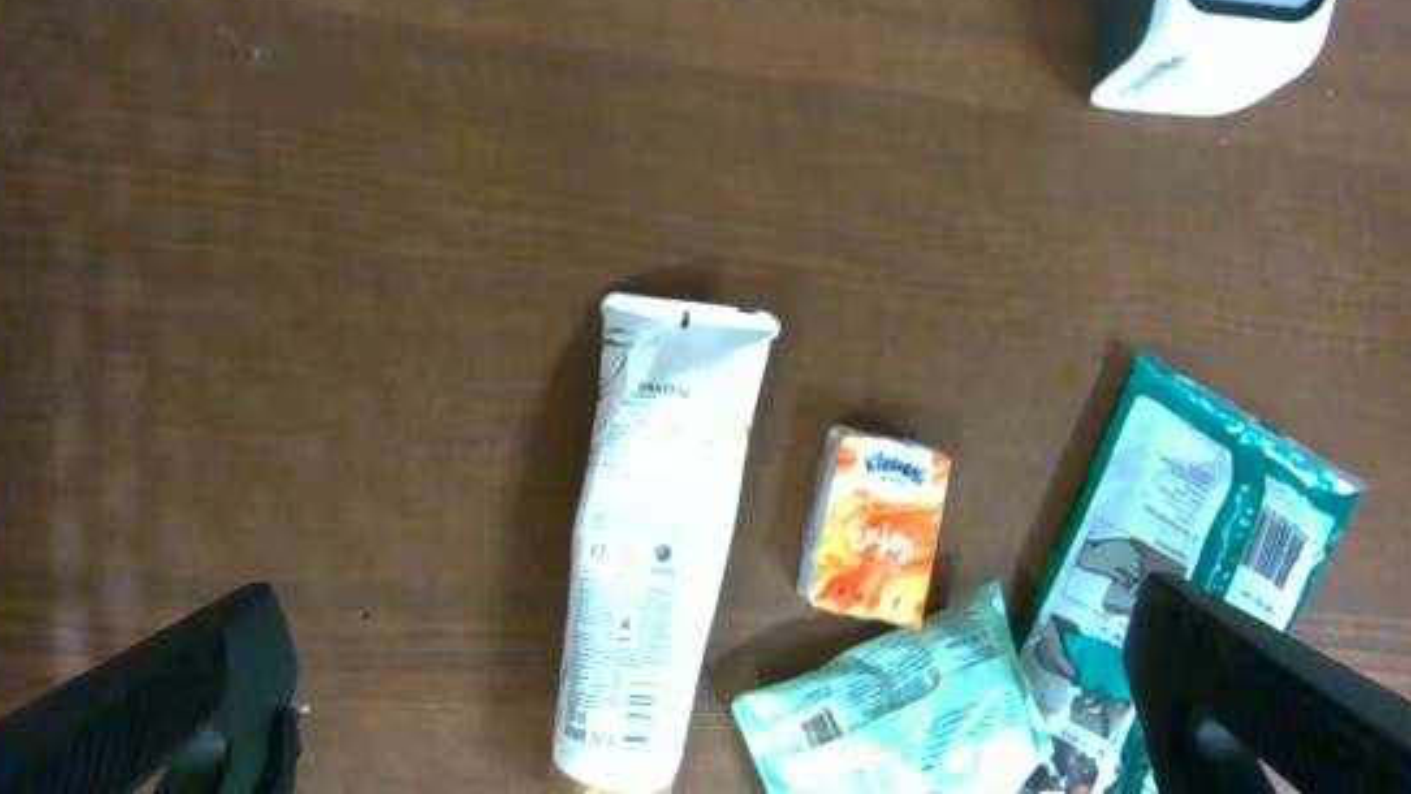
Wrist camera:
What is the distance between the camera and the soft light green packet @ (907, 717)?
34.5 centimeters
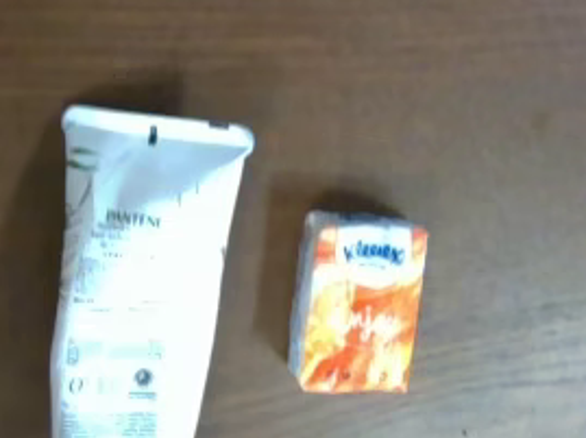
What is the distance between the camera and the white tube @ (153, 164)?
26.9 centimeters
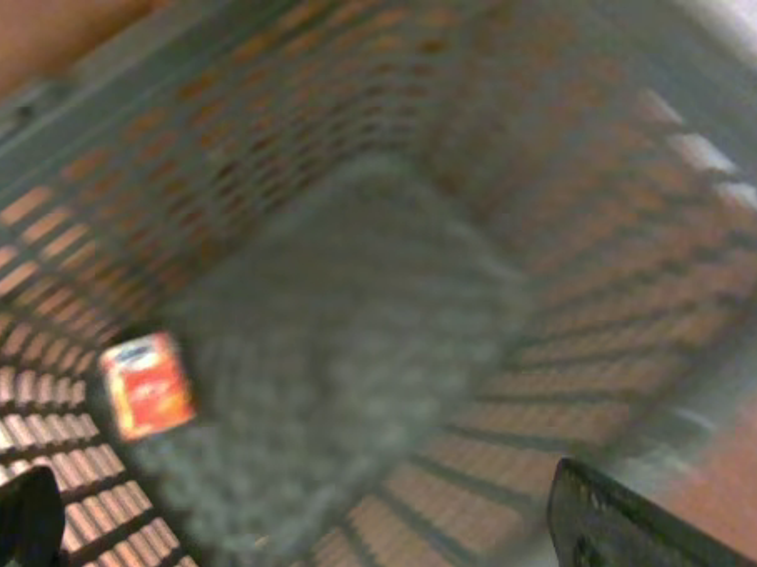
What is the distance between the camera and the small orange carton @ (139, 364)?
42.9 centimeters
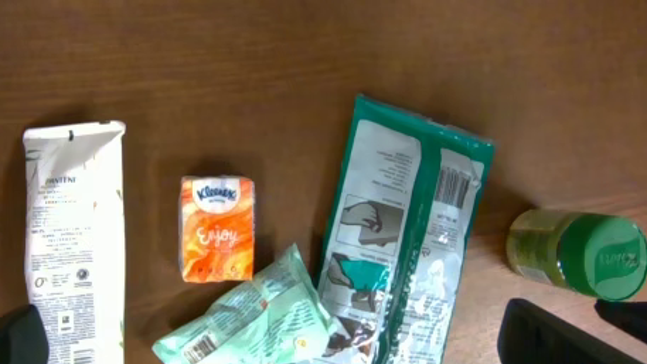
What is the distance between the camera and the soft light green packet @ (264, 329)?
33.1 centimeters
